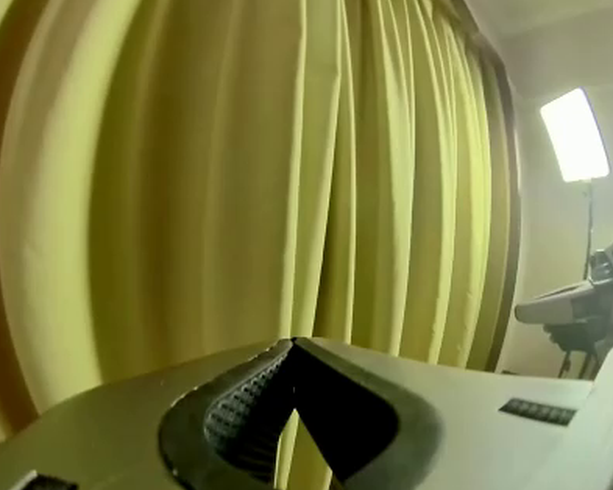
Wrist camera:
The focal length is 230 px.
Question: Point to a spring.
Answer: not in frame

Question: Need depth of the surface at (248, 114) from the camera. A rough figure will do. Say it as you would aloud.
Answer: fourteen inches

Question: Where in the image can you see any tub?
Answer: tub not visible

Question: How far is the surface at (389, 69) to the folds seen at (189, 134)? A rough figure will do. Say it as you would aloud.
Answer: twenty-four inches

